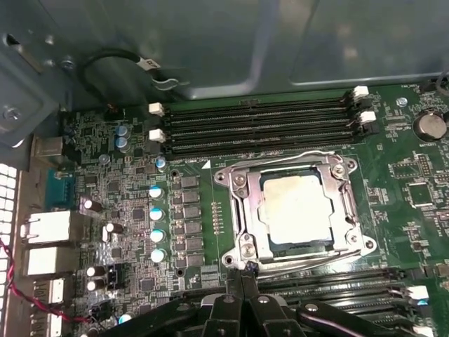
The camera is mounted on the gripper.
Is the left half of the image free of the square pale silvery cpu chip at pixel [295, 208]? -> Yes.
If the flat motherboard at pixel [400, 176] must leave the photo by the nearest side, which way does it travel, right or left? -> Right.
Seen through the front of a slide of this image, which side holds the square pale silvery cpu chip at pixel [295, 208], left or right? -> Right.
